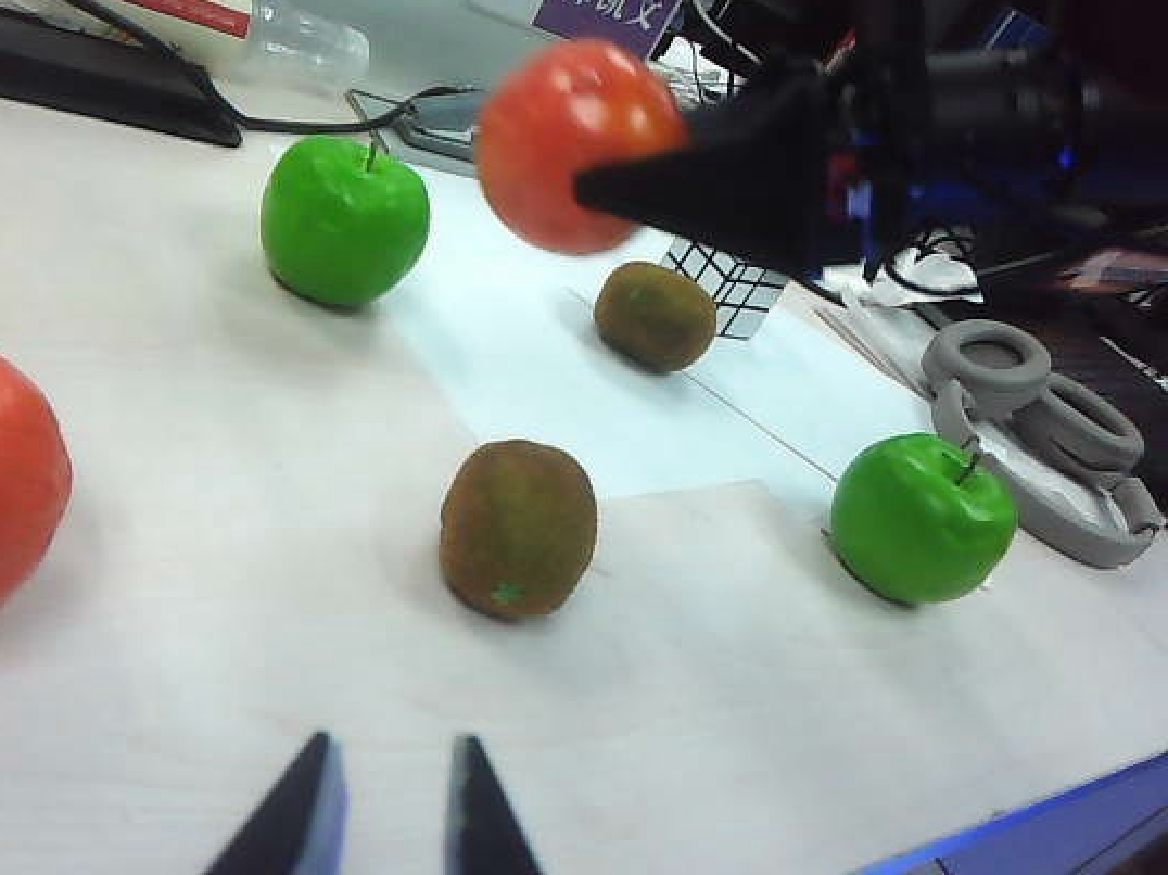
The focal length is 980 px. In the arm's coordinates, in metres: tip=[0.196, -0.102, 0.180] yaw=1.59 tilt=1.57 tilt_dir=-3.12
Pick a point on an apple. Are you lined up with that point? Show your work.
Apple: at (346, 211)
Where the gripper would land if it went straight down: below the image
Gap right in the image ≈ -0.024 m
Gap up in the image ≈ 0.352 m
Image right, in the arm's axes = (cos(yaw), sin(yaw)) = (cos(1.59), sin(1.59)) = (-0.019, 1.000)
Image up, in the arm's axes = (-sin(yaw), cos(yaw)) = (-1.000, -0.019)
Move = gap right · image right + gap up · image up = -0.024 · (-0.019, 1.000) + 0.352 · (-1.000, -0.019) = (-0.352, -0.031) m
Target = tip + move = (0.196, -0.102) + (-0.352, -0.031) = (-0.156, -0.133) m
Distance to move = √((-0.352)² + (-0.031)²) = 0.353 m
Lined up (within 0.02 m)? 0.353 ≥ 0.02, so no
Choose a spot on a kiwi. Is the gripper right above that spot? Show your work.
Kiwi: at (519, 517)
Where the gripper would land if it went straight down: below the image
Gap right in the image ≈ 0.068 m
Gap up in the image ≈ 0.208 m
Image right, in the arm's axes = (cos(yaw), sin(yaw)) = (cos(1.59), sin(1.59)) = (-0.019, 1.000)
Image up, in the arm's axes = (-sin(yaw), cos(yaw)) = (-1.000, -0.019)
Move = gap right · image right + gap up · image up = 0.068 · (-0.019, 1.000) + 0.208 · (-1.000, -0.019) = (-0.209, 0.064) m
Target = tip + move = (0.196, -0.102) + (-0.209, 0.064) = (-0.013, -0.038) m
Distance to move = √((-0.209)² + 0.064²) = 0.219 m
Lined up (within 0.02 m)? 0.219 ≥ 0.02, so no
